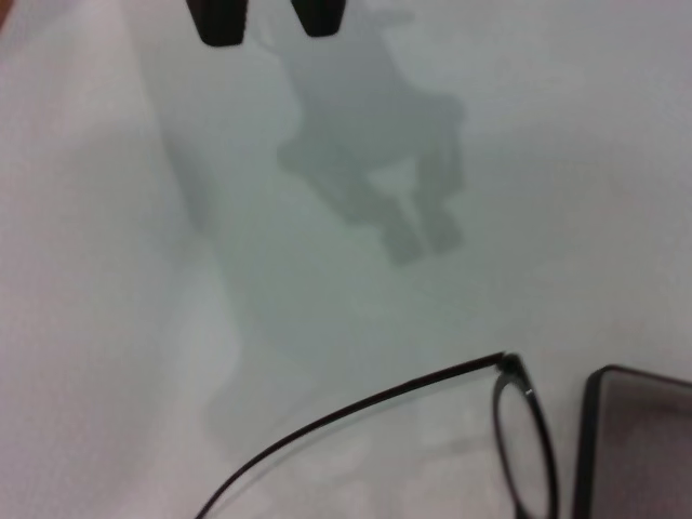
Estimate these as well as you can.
Query: Pixel <404, 434> and the point at <640, 434>: distance? Use centimetres. Answer in a sentence.
Result: The point at <640, 434> lies at a distance from pixel <404, 434> of about 10.4 centimeters.
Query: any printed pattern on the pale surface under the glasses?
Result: No, it looks plain, with only shadows falling across it.
Query: Camera distance of the point at <640, 434>? Use centimetres. Answer in a sentence.
Result: The point at <640, 434> sits 29.2 centimeters from the camera.
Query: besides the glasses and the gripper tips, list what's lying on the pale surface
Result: a dark-rimmed greyish object, partly in view
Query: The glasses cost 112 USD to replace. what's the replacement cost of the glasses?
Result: 112 USD
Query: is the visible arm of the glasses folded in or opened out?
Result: The visible arm is opened out from the frame.
